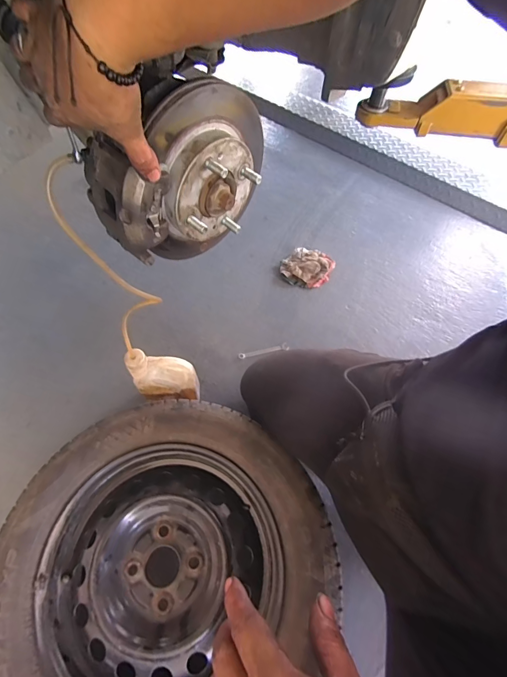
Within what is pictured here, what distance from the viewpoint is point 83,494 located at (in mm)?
578

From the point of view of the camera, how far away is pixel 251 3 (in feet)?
0.764

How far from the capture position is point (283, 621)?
497 mm

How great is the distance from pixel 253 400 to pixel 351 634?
455 millimetres

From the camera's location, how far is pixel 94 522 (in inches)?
22.34

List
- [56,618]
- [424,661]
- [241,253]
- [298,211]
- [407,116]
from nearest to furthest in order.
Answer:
[424,661]
[56,618]
[407,116]
[241,253]
[298,211]

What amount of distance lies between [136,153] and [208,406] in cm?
46.7

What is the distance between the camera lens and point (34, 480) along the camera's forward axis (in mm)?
579

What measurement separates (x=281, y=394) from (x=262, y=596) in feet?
1.078

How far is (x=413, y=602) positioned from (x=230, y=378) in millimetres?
601

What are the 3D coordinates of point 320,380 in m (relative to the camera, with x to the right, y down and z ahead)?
(0.112, 0.074, 0.582)

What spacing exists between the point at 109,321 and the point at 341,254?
75.4 cm

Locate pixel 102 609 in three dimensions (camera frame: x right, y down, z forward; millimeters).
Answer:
(-229, 411, 489)

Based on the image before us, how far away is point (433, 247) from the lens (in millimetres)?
1142

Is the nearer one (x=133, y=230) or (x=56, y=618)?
(x=133, y=230)

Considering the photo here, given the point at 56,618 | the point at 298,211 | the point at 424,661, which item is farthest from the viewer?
the point at 298,211

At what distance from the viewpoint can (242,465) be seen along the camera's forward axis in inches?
24.22

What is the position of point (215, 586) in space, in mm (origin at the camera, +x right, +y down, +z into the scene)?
(-60, 380, 504)

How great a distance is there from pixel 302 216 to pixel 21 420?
3.484ft

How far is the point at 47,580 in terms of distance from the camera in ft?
1.679

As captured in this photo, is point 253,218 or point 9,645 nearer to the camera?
point 9,645

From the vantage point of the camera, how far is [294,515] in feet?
1.838

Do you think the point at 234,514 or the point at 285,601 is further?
the point at 234,514
